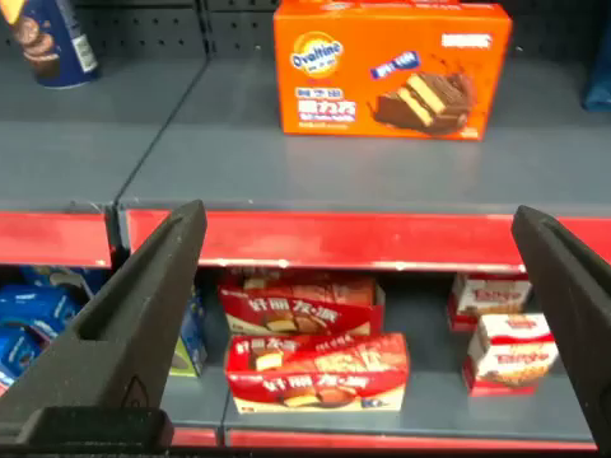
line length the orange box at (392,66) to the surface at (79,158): 27 centimetres
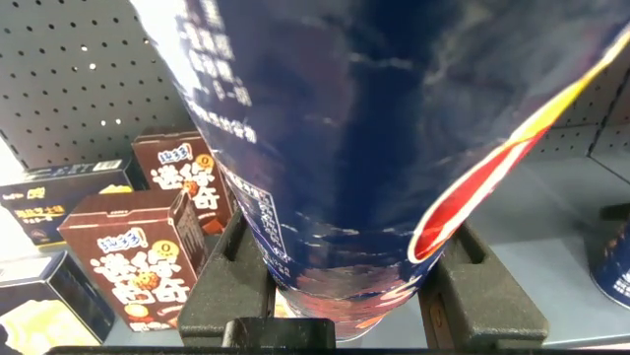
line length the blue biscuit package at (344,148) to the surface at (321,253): 3 centimetres
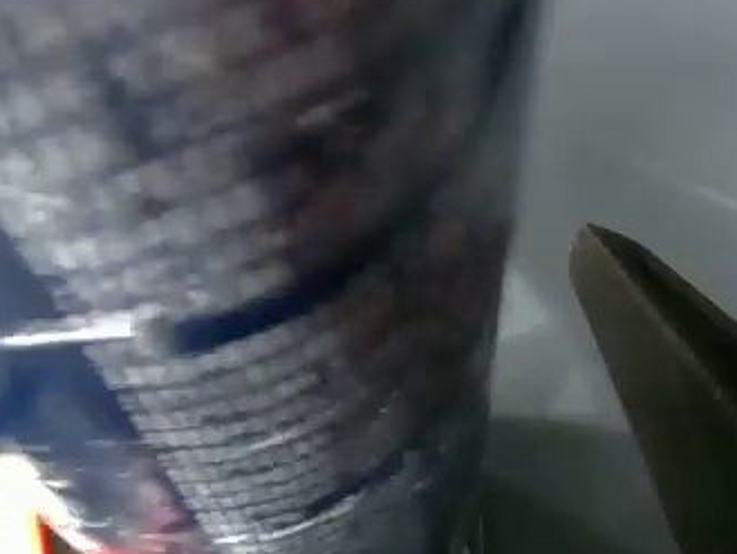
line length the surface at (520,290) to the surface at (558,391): 3 centimetres
